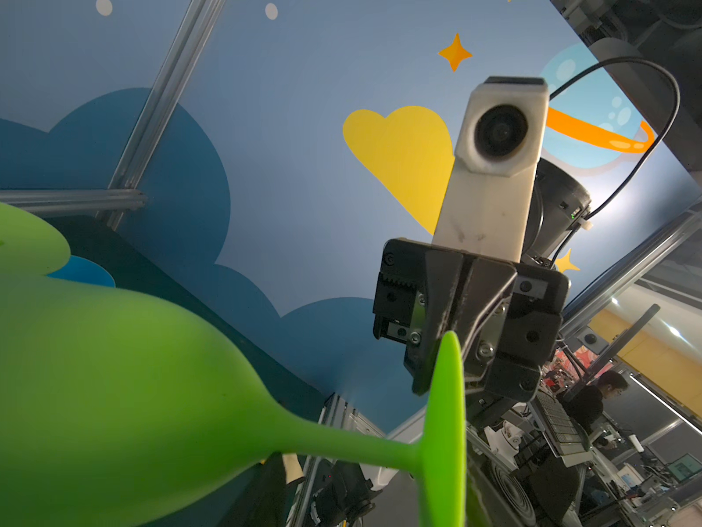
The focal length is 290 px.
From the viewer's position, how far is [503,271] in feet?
0.45

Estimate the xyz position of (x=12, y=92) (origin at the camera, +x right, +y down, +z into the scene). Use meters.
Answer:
(-0.490, -0.232, 0.489)

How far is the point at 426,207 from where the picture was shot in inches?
27.33

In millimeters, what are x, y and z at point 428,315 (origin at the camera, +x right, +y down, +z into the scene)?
(36, 23, 136)

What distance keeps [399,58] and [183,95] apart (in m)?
0.47

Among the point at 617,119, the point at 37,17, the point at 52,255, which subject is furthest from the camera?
the point at 617,119

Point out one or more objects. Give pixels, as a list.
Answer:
- green wine glass [88, 387]

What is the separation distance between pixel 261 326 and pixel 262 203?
1.001 ft

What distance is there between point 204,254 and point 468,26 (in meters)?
0.76

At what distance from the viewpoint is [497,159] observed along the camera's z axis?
139 mm

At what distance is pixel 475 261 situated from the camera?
14.3cm

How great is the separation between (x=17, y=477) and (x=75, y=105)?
70.5cm

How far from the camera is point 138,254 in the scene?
2.432 feet

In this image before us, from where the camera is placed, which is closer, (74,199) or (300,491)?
(300,491)

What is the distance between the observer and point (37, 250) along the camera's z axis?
23.2cm

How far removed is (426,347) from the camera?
12.8 cm

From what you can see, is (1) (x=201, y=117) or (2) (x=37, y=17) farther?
(1) (x=201, y=117)

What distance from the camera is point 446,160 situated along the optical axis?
26.31 inches
